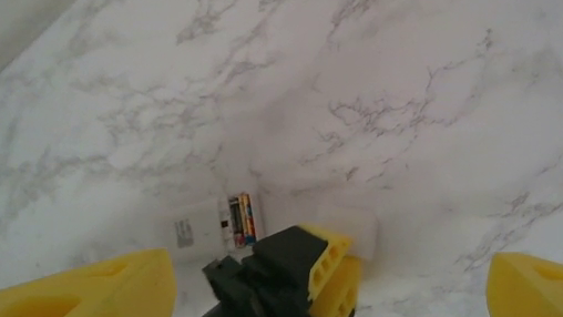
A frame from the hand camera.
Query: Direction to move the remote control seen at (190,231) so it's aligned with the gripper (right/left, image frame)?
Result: right
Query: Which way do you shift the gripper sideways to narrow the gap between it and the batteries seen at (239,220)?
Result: left
